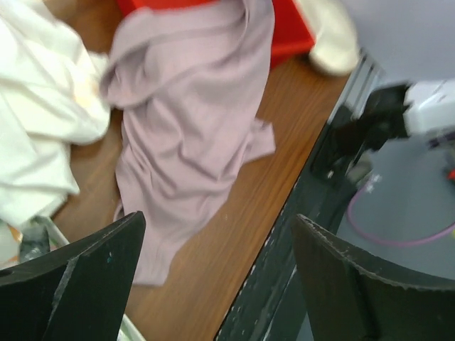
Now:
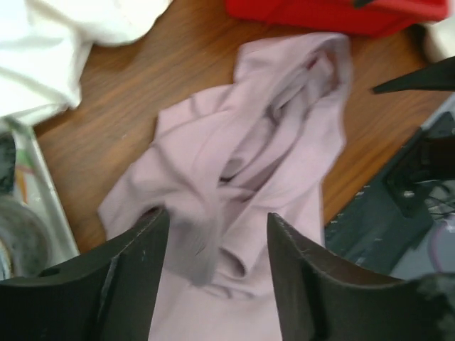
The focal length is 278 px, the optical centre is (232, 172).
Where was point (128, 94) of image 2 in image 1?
[106, 170]
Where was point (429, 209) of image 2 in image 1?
[351, 178]
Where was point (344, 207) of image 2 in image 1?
[287, 198]
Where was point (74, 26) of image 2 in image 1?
[61, 140]
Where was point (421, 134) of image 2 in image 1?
[328, 126]
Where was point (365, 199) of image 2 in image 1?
[301, 188]
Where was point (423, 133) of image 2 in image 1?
[329, 125]
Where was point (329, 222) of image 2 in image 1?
[279, 213]
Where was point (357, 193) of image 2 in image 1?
[294, 185]
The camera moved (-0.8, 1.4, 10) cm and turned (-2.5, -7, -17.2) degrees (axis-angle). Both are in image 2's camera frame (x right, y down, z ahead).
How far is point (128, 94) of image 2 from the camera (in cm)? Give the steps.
In image 1: (106, 170)
Lens distortion: small
With the camera's turn undone = (106, 170) rotated by (2.5, 7, 17.2) degrees = (152, 128)
Parallax in y = 128 − 94 = 34 px
Pixels from centre = 128 − 172 = -44 px
Depth = (focal length × move down − pixels from centre × move ahead) / parallax = (278 × 1.4 − (-44) × 10) / 34 = (389.2 − (-440)) / 34 = 829.2 / 34 = 24.4 cm
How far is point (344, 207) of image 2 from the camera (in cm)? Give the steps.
In image 1: (287, 198)
Lens distortion: small
With the camera's turn undone = (287, 198) rotated by (2.5, 7, 17.2) degrees = (314, 207)
Parallax in x = 314 − 344 = -30 px
Pixels from centre = 314 − 232 = 82 px
Depth = (focal length × move right − pixels from centre × move ahead) / parallax = (278 × (-0.8) − 82 × 10) / (-30) = (-222.4 − 820) / (-30) = -1042.4 / (-30) = 34.7 cm
